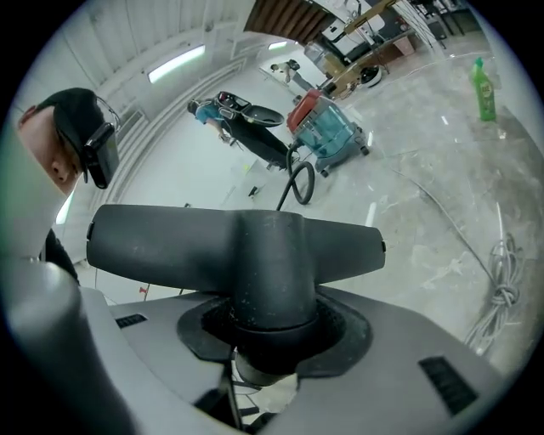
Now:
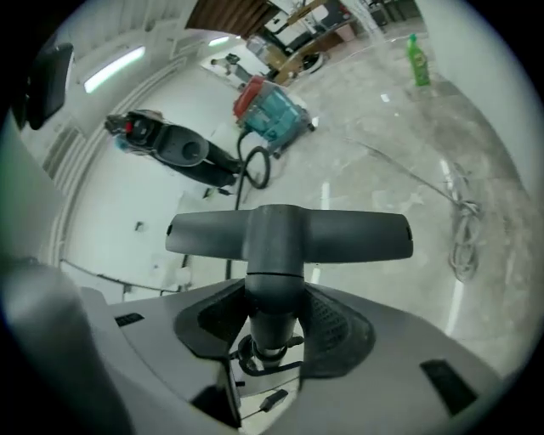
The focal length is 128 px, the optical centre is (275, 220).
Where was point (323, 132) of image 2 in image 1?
[376, 158]
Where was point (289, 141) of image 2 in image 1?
[340, 161]
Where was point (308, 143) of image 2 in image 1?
[359, 167]
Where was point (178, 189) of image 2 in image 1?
[229, 182]
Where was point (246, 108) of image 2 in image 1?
[300, 122]
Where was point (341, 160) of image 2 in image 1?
[389, 196]
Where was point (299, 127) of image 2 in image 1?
[352, 149]
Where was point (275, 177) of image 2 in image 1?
[320, 196]
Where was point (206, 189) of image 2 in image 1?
[253, 187]
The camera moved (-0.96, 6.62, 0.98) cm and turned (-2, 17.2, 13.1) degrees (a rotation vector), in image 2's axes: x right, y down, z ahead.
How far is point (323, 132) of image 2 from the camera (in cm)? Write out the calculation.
Same point in image 1: (376, 158)
Lens distortion: too large to triangulate
Depth by eye ≈ 59.4 cm
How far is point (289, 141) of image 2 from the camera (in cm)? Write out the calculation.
Same point in image 1: (340, 161)
Lens distortion: too large to triangulate
Depth by eye ≈ 81.2 cm
